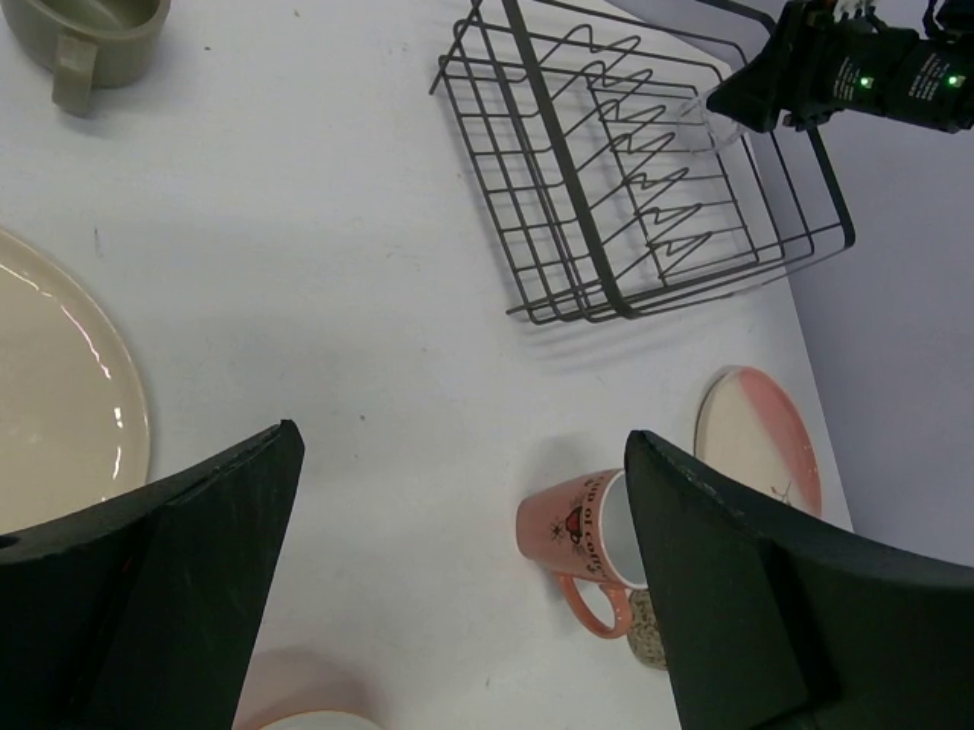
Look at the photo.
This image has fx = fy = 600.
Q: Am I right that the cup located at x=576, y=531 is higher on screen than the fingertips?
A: no
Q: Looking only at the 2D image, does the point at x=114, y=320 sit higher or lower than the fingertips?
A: higher
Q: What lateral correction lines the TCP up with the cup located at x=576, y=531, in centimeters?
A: right 5.7 centimeters
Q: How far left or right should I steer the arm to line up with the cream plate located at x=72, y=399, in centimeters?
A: left 17.9 centimeters
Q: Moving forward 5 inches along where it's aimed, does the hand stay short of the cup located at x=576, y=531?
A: no
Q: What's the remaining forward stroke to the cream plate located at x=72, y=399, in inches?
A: 2.9 inches
